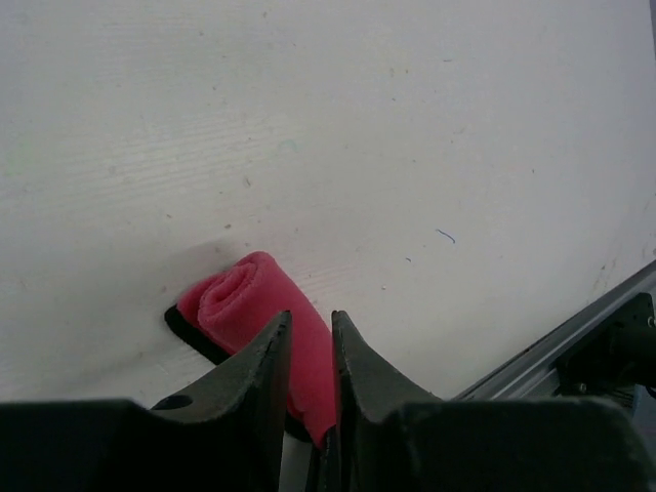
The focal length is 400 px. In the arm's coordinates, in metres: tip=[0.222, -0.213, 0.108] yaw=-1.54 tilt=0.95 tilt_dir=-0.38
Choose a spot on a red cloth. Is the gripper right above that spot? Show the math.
Red cloth: pixel (233, 302)
Where the gripper would land: (265, 300)
Offset right in the image ≈ -0.016 m
Offset up in the image ≈ -0.001 m
Image right, in the arm's axes = (cos(yaw), sin(yaw)) = (cos(-1.54), sin(-1.54)) = (0.031, -1.000)
Image up, in the arm's axes = (-sin(yaw), cos(yaw)) = (1.000, 0.031)
Move = offset right × image right + offset up × image up = -0.016 × (0.031, -1.000) + (-0.001) × (1.000, 0.031) = (-0.001, 0.016) m
New position = tip + move = (0.222, -0.213) + (-0.001, 0.016) = (0.221, -0.197) m
Distance to move = √((-0.001)² + 0.016²) = 0.016 m
Lined up (within 0.02 m)? 0.016 < 0.02, so yes
